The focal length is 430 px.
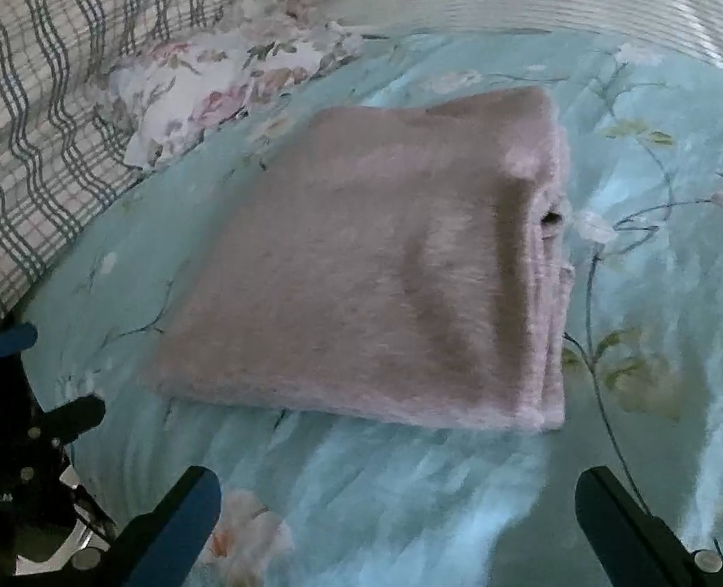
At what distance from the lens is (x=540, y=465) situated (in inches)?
6.19

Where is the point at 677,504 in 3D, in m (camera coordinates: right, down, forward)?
(0.117, 0.075, 0.111)

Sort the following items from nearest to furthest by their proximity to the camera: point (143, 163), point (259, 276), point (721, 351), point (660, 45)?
point (721, 351)
point (259, 276)
point (660, 45)
point (143, 163)

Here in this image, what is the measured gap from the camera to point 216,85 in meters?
0.603

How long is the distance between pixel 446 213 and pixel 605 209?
0.129 meters

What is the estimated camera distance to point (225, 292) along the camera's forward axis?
0.817 ft

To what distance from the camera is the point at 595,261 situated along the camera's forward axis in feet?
0.759

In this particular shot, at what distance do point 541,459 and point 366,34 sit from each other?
0.746 metres

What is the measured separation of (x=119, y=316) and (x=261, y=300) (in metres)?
0.190

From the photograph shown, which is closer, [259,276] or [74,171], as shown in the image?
[259,276]

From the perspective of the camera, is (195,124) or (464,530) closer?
(464,530)

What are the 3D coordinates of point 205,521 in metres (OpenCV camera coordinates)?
(-0.041, 0.056, 0.092)

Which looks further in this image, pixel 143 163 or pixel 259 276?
pixel 143 163

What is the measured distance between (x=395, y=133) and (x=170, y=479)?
10.87 inches

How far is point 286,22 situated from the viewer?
0.675 meters

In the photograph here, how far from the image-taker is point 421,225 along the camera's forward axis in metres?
0.230

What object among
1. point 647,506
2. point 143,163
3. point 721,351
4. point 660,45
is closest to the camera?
point 647,506

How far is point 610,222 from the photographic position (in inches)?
9.90

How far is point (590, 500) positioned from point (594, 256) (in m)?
0.187

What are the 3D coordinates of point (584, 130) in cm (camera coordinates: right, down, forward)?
(19.9, -15.7, 33.3)

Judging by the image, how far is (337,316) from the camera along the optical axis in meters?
0.210

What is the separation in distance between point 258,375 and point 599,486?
0.511 feet

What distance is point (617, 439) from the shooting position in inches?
5.89
